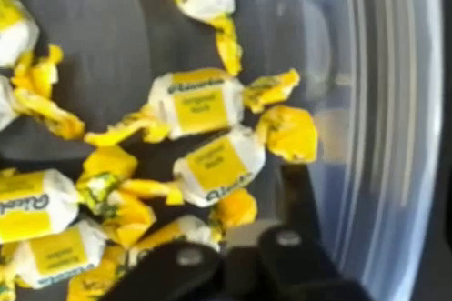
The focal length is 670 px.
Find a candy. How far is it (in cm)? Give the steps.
Location: (25, 209)
Edges: (17, 174), (27, 239)
Size in pixels = sqrt((27 - 17)**2 + (239 - 174)**2) = 66 px
Physical size ~ 1.7 cm
Depth = focal length * physical size / size in pixels = 670 * 1.7 / 66 = 17.3 cm
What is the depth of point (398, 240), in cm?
15.7
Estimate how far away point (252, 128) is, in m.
0.18
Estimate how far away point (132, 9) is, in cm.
17.9
